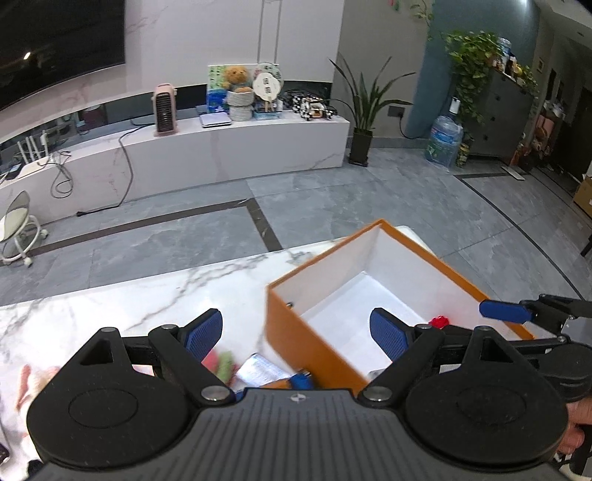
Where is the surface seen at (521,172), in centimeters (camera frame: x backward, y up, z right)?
(-245.2, 90.9, 273.4)

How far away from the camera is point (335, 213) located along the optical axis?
130.3 centimetres

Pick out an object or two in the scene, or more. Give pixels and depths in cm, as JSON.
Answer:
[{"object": "marble table", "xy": [111, 307], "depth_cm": 36.0}, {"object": "orange box", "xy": [307, 333], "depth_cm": 25.4}]

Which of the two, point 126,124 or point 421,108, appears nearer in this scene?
point 126,124

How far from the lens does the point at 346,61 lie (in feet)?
4.740

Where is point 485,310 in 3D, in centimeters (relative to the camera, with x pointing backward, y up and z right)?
(-21.2, -6.0, 17.8)

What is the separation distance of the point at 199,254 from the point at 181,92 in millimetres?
934

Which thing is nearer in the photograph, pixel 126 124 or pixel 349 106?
pixel 126 124

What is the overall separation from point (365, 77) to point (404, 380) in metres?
1.955

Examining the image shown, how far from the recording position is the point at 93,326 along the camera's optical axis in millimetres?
328

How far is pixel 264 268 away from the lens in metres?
0.458

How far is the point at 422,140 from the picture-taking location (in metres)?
2.145

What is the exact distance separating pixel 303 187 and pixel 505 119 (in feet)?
7.428

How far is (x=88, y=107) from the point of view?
100.8 cm

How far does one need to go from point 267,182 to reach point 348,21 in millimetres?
1154

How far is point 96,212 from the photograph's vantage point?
1.140 m

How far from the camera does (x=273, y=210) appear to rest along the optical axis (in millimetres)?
1274

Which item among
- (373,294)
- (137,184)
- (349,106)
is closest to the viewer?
(373,294)
